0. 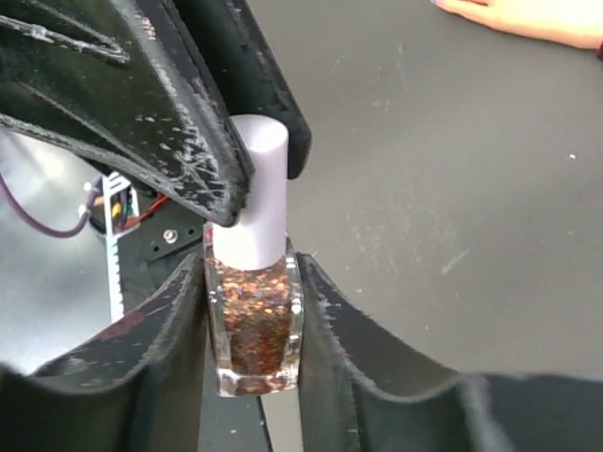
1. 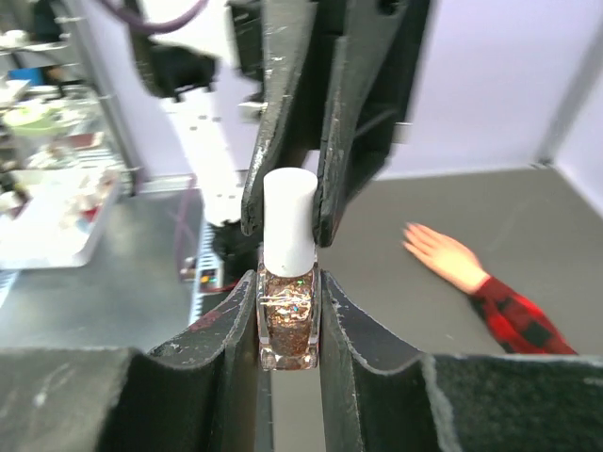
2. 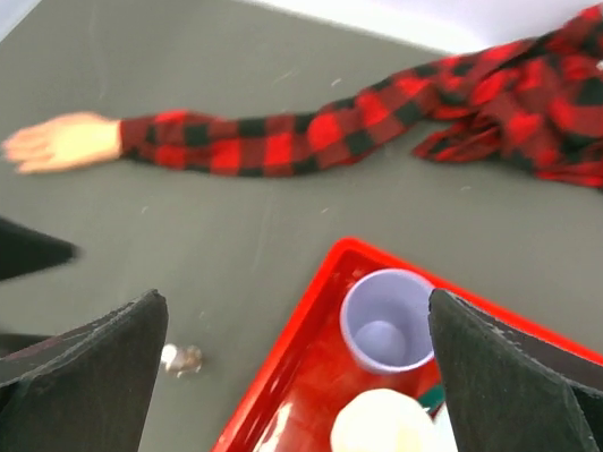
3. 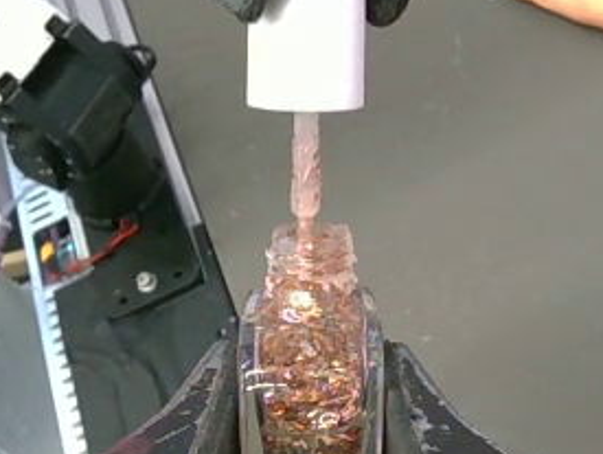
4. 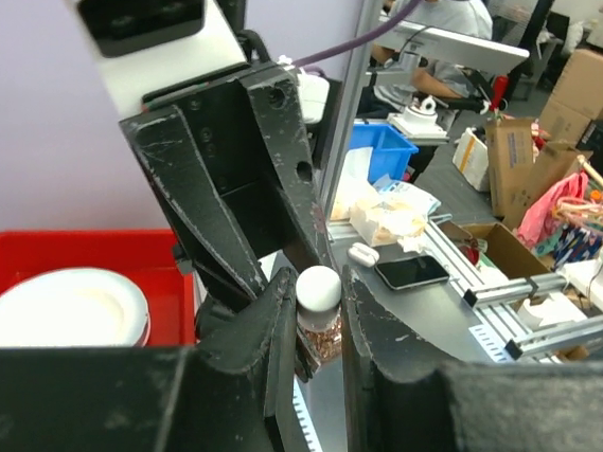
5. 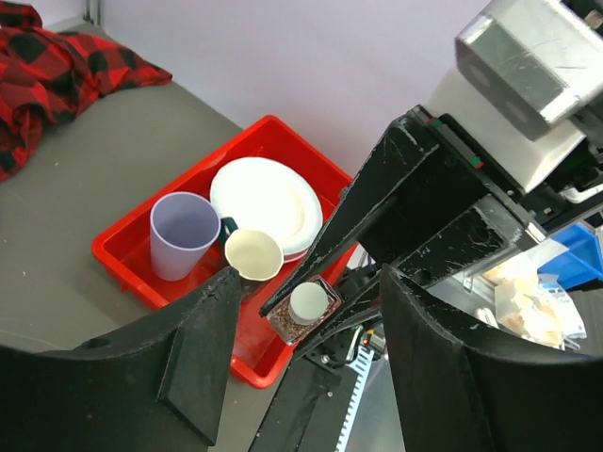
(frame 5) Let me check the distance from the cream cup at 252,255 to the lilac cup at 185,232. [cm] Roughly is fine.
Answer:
11 centimeters
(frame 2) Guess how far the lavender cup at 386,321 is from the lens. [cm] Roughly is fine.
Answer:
45 centimeters
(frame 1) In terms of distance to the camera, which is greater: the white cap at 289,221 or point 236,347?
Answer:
the white cap at 289,221
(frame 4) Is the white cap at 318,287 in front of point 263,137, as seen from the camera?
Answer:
yes
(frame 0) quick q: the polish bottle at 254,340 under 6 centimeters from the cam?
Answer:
no
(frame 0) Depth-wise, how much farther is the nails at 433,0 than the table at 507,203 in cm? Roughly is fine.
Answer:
10 centimeters
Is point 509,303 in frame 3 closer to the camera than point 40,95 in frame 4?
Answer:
yes
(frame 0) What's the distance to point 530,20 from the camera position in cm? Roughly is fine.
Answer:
42 centimeters
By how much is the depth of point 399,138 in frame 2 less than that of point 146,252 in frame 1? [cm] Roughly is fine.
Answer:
10 centimeters
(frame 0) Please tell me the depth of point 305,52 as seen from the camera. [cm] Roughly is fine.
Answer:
54 centimeters
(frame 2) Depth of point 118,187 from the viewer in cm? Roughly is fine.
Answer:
61 centimeters
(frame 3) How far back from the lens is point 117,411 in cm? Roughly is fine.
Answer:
54 centimeters
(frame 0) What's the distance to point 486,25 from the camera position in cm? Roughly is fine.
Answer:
46 centimeters
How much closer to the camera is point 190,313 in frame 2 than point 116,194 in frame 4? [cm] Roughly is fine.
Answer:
18 centimeters
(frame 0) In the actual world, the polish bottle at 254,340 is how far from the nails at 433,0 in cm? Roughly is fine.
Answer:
47 centimeters
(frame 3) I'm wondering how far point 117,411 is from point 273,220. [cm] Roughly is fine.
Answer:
16 centimeters
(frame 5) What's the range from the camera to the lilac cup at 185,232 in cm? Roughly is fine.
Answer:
53 centimeters
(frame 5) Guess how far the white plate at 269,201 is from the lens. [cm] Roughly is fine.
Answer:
69 centimeters
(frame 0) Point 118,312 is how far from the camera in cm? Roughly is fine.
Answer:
49 centimeters
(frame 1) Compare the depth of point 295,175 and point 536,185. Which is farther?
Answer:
point 536,185
